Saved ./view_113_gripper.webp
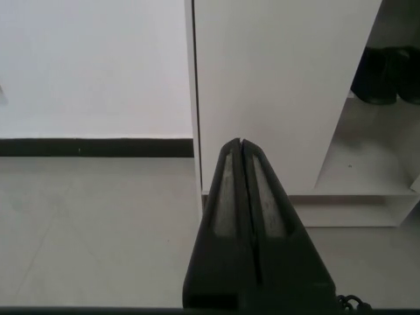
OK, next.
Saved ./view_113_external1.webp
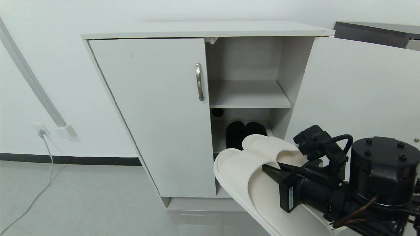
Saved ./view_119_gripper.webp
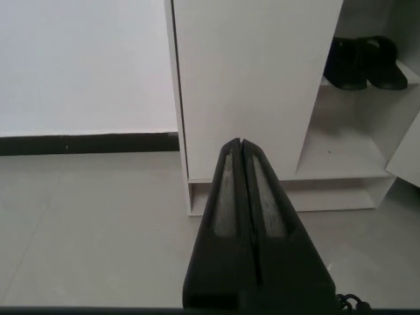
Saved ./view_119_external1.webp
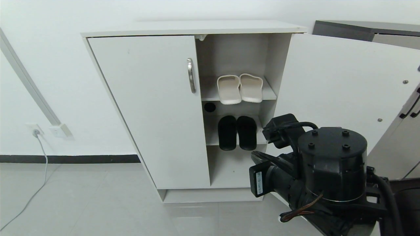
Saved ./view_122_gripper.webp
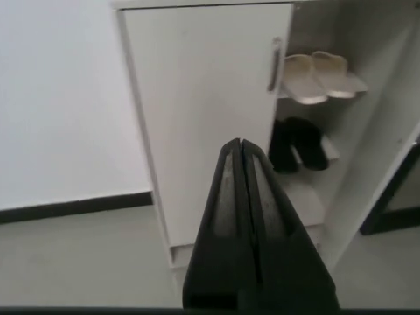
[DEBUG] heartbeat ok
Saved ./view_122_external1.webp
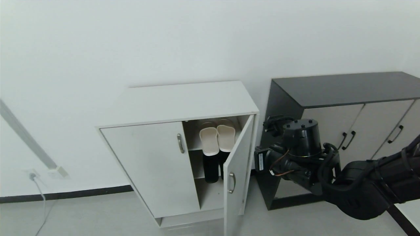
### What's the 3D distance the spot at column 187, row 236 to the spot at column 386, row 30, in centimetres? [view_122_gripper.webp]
The Euclidean distance from the spot at column 187, row 236 to the spot at column 386, row 30 measures 74.2 cm.

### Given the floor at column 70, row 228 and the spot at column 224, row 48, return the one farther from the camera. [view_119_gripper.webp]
Depth comparison of the floor at column 70, row 228 and the spot at column 224, row 48: the farther is the floor at column 70, row 228.

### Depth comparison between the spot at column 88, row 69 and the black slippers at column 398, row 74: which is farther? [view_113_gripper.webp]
Comparing the spot at column 88, row 69 with the black slippers at column 398, row 74, the object at greater depth is the spot at column 88, row 69.

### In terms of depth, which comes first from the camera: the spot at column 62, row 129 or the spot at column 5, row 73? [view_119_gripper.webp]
Comparing the spot at column 62, row 129 with the spot at column 5, row 73, the nearer to the camera is the spot at column 5, row 73.

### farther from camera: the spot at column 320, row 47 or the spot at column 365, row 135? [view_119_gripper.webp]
Measured from the camera, the farther of the spot at column 320, row 47 and the spot at column 365, row 135 is the spot at column 365, row 135.

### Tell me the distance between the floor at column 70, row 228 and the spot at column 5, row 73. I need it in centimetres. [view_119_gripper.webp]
Taking depth into account, the floor at column 70, row 228 and the spot at column 5, row 73 are 48.9 cm apart.

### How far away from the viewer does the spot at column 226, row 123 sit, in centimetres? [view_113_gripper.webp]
Looking through the camera, the spot at column 226, row 123 is about 55.9 cm away.

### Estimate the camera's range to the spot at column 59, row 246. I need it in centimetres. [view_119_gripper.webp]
The camera sees the spot at column 59, row 246 at a depth of 79.8 cm.

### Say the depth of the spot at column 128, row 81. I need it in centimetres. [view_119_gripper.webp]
The depth of the spot at column 128, row 81 is 87.0 cm.

